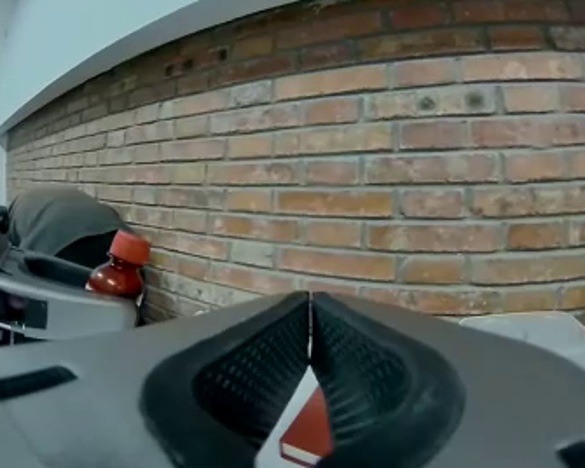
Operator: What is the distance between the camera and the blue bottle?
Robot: not in view
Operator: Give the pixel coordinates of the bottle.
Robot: (119, 268)
